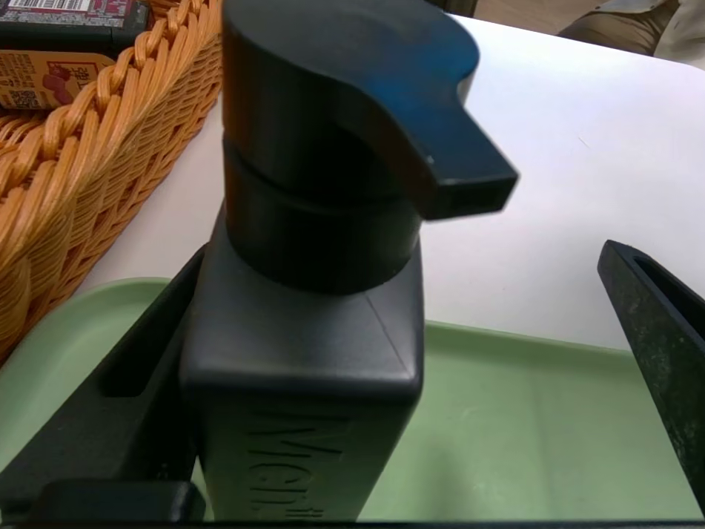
**Which lies at the greater depth: the dark green pump bottle at (x=302, y=352) or the food packet at (x=44, y=41)?**
The food packet

**How far from the food packet at (x=44, y=41) is the dark green pump bottle at (x=302, y=352)?**
233 mm

**Tell me the distance between the surface at (x=191, y=101) and the surface at (x=109, y=110).**
118 mm

**What's the z-distance of the surface at (x=693, y=244) from the camera?**
261 mm

**Compare the depth of the surface at (x=573, y=441) and the surface at (x=181, y=118). Which is farther?**
The surface at (x=181, y=118)

